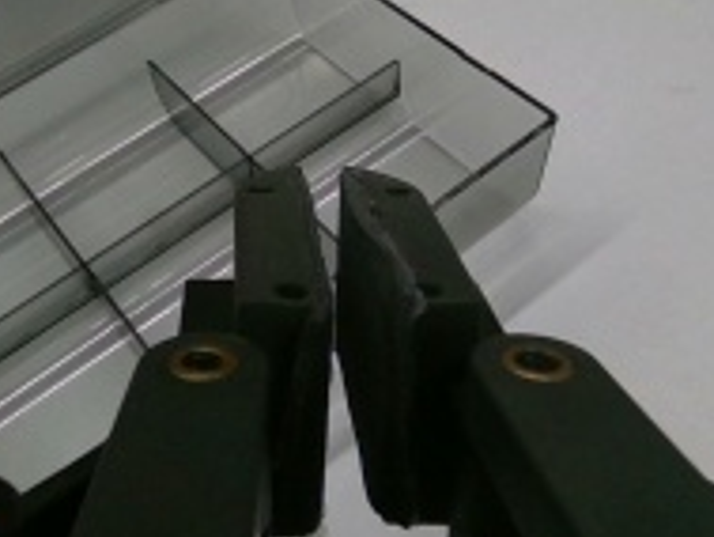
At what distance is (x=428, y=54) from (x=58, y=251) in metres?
0.13

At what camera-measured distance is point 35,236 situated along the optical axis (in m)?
0.26

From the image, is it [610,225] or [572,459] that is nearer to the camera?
[572,459]

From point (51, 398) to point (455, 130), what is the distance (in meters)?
0.15

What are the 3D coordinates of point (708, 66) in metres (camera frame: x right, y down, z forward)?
(0.119, -0.069, 0.291)

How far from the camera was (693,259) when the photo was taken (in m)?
0.25

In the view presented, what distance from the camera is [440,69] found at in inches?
9.79

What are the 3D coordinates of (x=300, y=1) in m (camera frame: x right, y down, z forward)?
(-0.021, -0.096, 0.292)

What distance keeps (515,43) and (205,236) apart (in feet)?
0.44

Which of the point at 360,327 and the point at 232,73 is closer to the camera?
the point at 360,327

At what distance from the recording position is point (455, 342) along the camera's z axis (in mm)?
83

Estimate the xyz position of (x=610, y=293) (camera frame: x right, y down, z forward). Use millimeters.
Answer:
(71, 7, 244)

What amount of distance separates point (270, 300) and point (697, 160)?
222 mm

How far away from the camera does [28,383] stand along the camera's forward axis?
0.23m

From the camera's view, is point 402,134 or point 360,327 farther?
point 402,134

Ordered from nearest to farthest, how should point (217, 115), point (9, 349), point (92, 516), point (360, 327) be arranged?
point (92, 516) → point (360, 327) → point (9, 349) → point (217, 115)

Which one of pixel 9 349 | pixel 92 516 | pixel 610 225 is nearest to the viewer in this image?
pixel 92 516

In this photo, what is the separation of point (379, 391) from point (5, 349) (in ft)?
0.56

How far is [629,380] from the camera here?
230mm

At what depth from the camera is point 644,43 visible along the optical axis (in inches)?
11.76

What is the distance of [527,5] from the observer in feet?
1.02

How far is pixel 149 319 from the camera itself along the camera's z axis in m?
0.24
